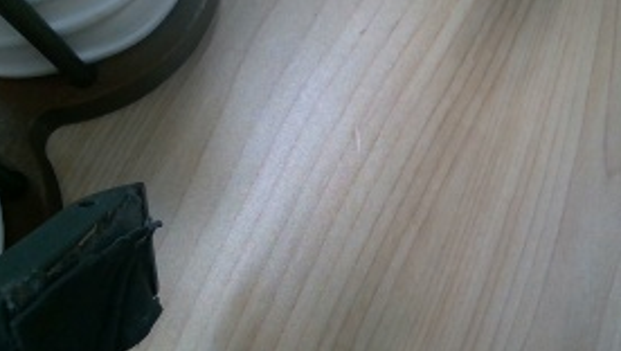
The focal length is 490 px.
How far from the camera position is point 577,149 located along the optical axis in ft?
0.51

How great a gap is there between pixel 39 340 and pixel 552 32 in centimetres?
17.7

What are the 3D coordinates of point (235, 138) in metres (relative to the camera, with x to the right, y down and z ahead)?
(-0.023, -0.012, 0.156)

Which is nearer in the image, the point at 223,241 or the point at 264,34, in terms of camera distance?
the point at 223,241

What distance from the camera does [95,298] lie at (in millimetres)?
74

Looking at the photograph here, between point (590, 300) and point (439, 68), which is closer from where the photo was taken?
point (590, 300)

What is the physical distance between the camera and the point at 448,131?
0.16 metres

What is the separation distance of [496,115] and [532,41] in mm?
34

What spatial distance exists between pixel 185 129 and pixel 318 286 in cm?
6.5

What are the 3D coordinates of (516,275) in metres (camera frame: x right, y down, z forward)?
(0.062, 0.030, 0.142)

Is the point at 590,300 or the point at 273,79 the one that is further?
the point at 273,79

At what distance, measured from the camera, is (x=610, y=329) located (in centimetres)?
13.6

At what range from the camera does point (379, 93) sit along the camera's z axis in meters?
0.16

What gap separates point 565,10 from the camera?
17.4 cm

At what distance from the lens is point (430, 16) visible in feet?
0.56

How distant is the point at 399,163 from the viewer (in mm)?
154

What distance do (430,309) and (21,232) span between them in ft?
0.38

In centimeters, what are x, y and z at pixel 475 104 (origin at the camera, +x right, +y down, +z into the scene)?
(5.5, -2.4, 16.1)

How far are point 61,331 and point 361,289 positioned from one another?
0.09 meters

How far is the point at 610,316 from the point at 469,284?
0.04m

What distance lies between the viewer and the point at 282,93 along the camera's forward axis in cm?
16.2
